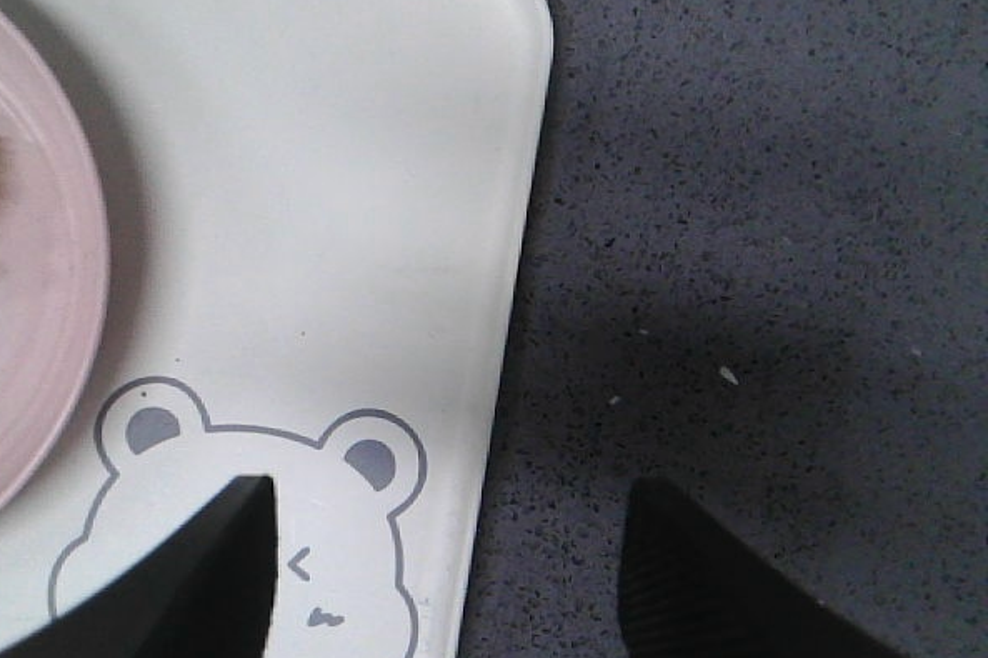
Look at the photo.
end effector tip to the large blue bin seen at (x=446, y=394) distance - No large blue bin visible.
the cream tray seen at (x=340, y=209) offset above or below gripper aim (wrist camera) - 1 cm up.
